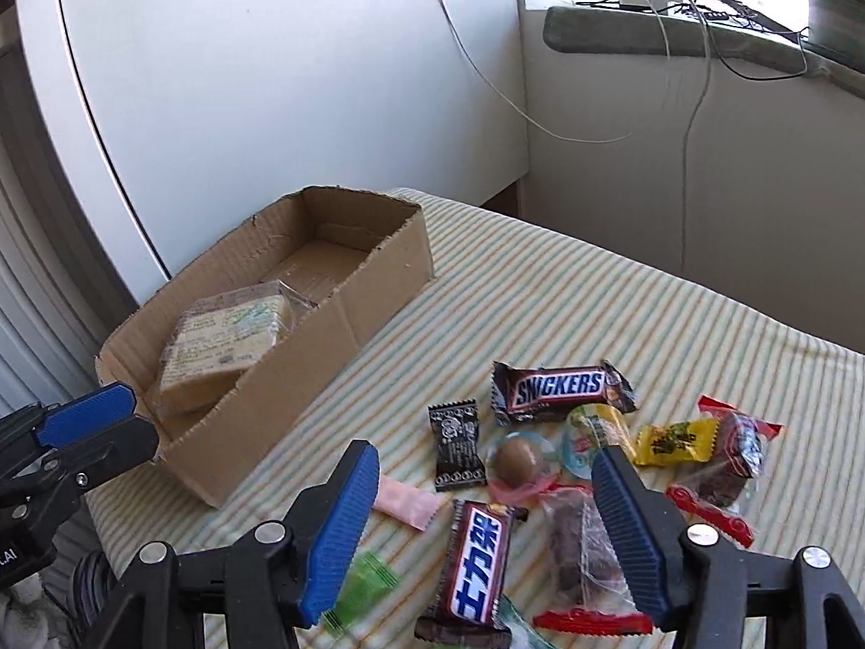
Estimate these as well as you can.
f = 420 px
Q: Which way could the yellow packet at column 689, row 441 slide in the image and risk hitting the round brown sweet at column 518, row 462, left or right?
A: Left
Q: Which of the round brown sweet at column 518, row 462 or the yellow packet at column 689, row 441 does not have the other one to its left, from the camera's view?
A: The round brown sweet
